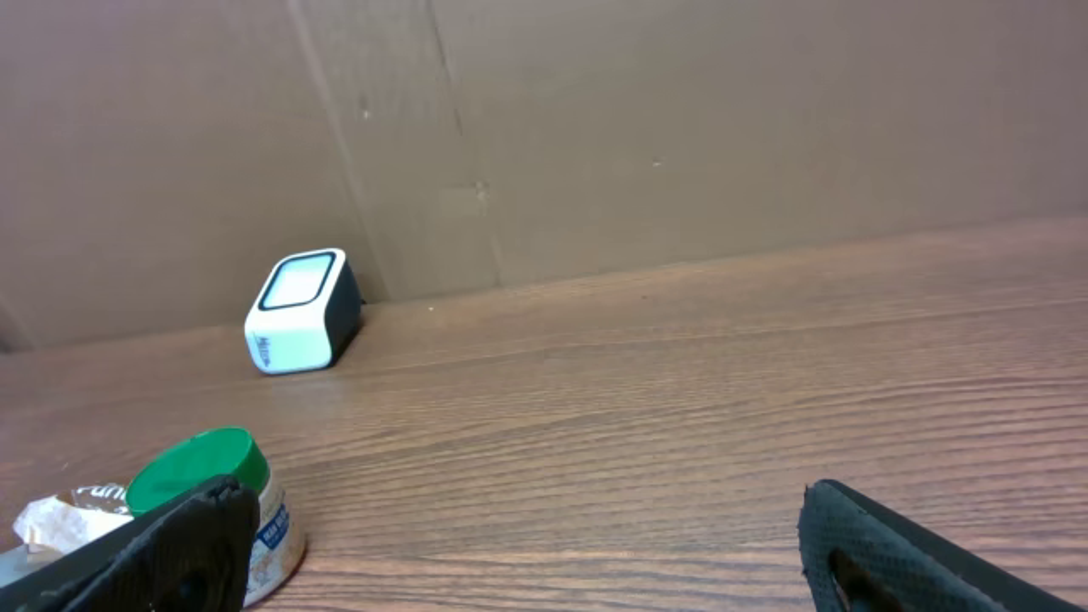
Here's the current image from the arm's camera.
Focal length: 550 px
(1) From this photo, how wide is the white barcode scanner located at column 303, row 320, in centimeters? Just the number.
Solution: 11.8
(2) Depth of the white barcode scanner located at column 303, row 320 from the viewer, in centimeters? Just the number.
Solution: 54.0
